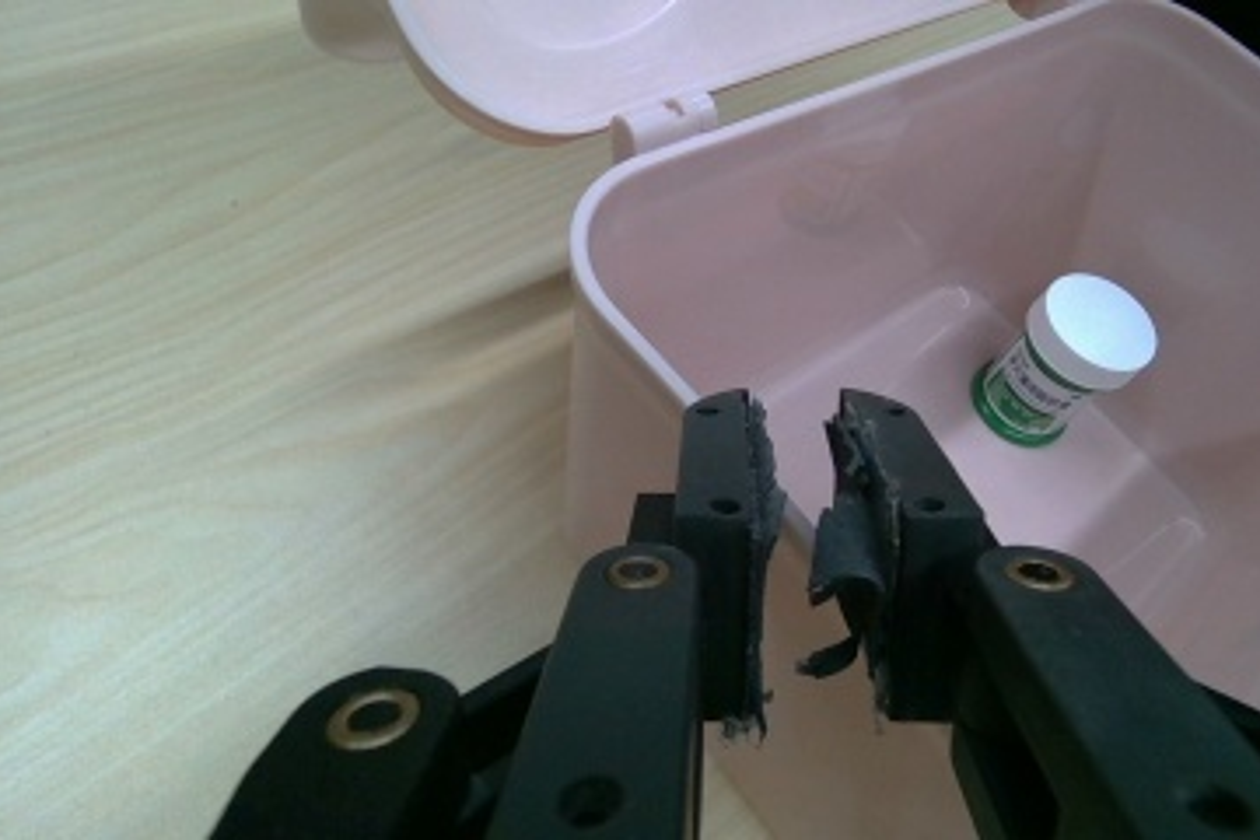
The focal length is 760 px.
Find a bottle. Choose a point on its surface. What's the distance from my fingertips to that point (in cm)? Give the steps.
Where the fingertips would meet: at (796, 470), depth ≈ 11.4 cm
Bottle: at (1083, 348), depth ≈ 24.2 cm
Ahead = object depth - fingertip depth = 24.2 - 11.4 = 12.8 cm
Right of the fingertips ≈ 10.3 cm
Down from the fingertips ≈ -3.1 cm
Straight-line distance = √(ahead² + right² + down²) = √(12.8² + 10.3² + (-3.1)²) = 16.7 cm
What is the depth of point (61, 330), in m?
0.229
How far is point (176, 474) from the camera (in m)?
0.214
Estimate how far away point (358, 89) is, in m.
0.309
